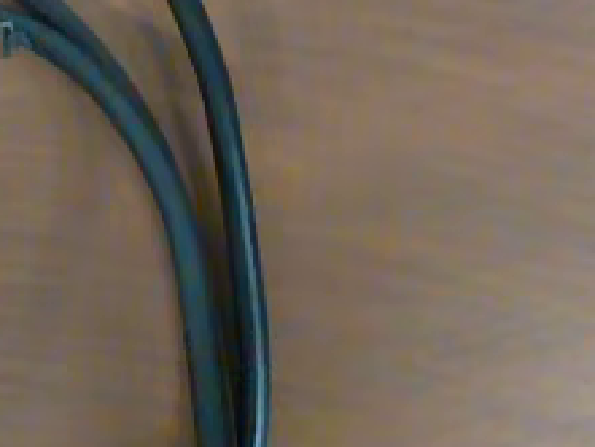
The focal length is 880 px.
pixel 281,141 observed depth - 10.8 centimeters
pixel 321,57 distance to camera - 11.0 centimeters
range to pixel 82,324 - 10.5 centimeters
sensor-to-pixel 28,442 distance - 10.3 centimeters
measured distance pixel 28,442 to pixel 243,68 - 5.3 centimeters
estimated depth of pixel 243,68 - 10.9 centimeters
